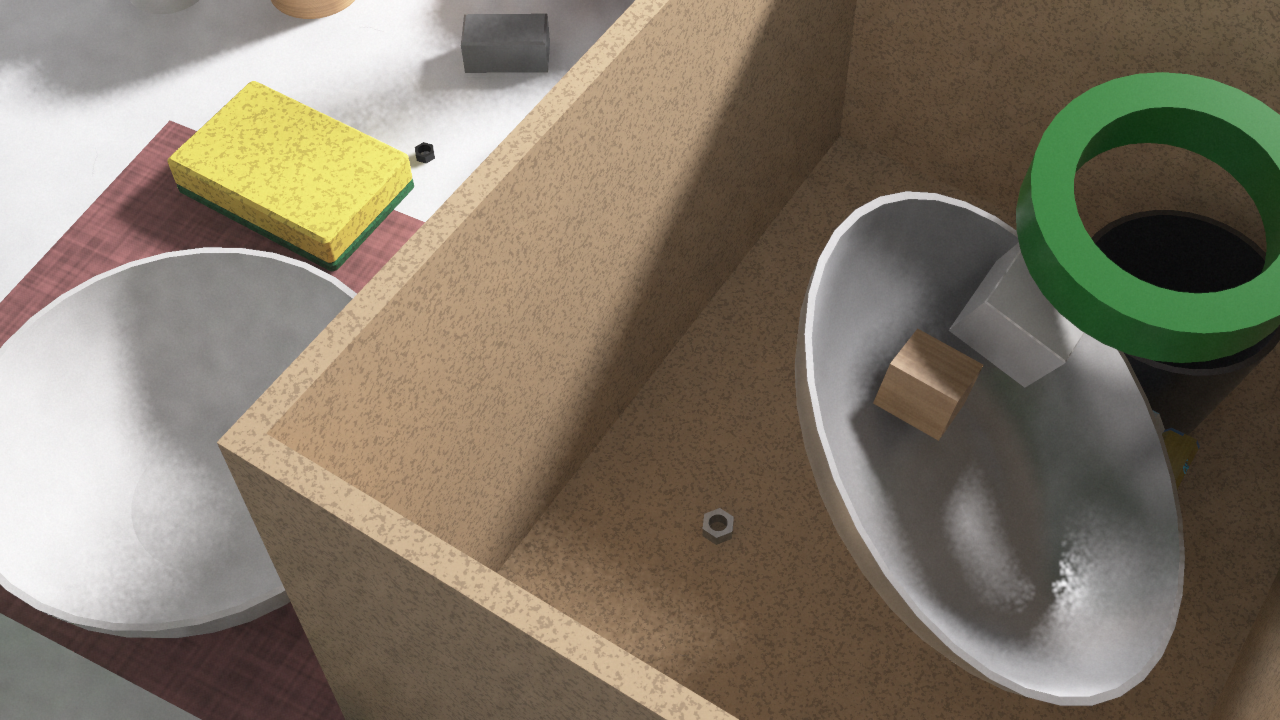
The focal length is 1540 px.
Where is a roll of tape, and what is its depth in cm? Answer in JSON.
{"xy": [1097, 280], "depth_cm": 52.9}
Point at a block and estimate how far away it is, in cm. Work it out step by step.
Location: (927, 384)
Edge pixels: (905, 421), (948, 346)
Span in pixels = sqrt((948 - 905)^2 + (421 - 346)^2) = 86 px
Physical span ≈ 3.1 cm
Distance from the camera = focal length * physical span / span in pixels = 1540 * 3.1 / 86 = 55.5 cm
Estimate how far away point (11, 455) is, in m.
0.661
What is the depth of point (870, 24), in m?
0.735
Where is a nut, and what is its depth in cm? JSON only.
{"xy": [422, 149], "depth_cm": 80.7}
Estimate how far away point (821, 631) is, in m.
0.644
